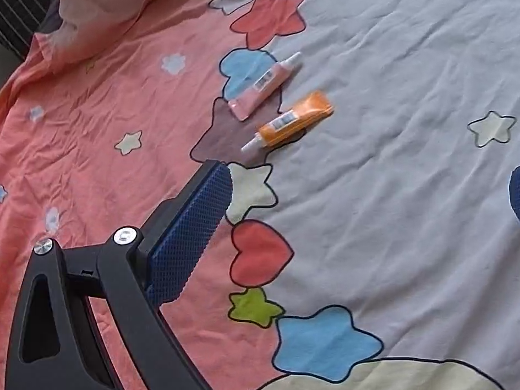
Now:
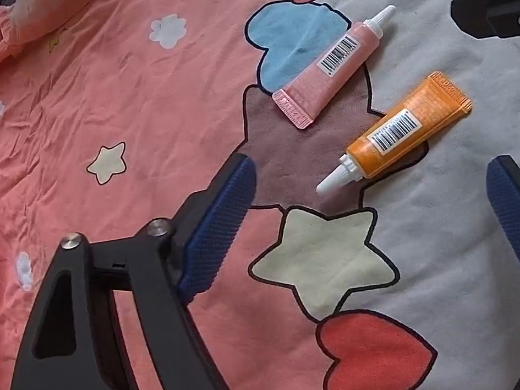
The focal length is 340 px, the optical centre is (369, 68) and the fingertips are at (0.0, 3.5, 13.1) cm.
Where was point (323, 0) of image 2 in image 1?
[265, 48]
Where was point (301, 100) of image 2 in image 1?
[243, 105]
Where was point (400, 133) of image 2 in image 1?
[286, 122]
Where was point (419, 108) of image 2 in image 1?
[300, 109]
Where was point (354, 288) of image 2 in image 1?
[253, 206]
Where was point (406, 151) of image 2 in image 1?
[290, 132]
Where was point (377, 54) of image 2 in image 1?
[289, 81]
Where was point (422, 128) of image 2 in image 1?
[299, 120]
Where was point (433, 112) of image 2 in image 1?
[308, 111]
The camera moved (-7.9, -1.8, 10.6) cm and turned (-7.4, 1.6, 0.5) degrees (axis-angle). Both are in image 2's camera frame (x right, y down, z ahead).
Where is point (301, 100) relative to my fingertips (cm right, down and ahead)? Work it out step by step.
Match in image 1: (243, 105)
Lens distortion: too large to triangulate
Depth ≈ 15.6 cm
Right of the camera = (x - centre x) * depth / focal length = (301 - 369) * 15.6 / 340 = -3.1 cm
Down from the camera = (y - centre y) * depth / focal length = (100 - 68) * 15.6 / 340 = 1.5 cm
Offset = (right, down, depth) - fingertips = (-3.1, 1.5, 15.6) - (0.0, 3.5, 13.1) = (-3.1, -2.0, 2.5) cm
Between the fingers? no
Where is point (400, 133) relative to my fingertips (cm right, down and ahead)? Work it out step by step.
Match in image 1: (286, 122)
Lens distortion: small
Corrected for the turn = (286, 122) rotated by (7.4, -1.6, -0.5) degrees = (277, 79)
Shift in x = 277 - 400 = -123 px
Pixels from centre = 277 - 369 = -92 px
Depth = (focal length * move right - pixels from centre * move ahead) / shift = (340 * (-7.9) - (-92) * 10.6) / (-123) = (-2686 - (-975.2)) / (-123) = -1710.8 / (-123) = 13.9 cm
Right of the camera = (x - centre x) * depth / focal length = (400 - 369) * 13.9 / 340 = 1.3 cm
Down from the camera = (y - centre y) * depth / focal length = (133 - 68) * 13.9 / 340 = 2.7 cm
Offset = (right, down, depth) - fingertips = (1.3, 2.7, 13.9) - (0.0, 3.5, 13.1) = (1.3, -0.8, 0.8) cm
Between the fingers? maybe
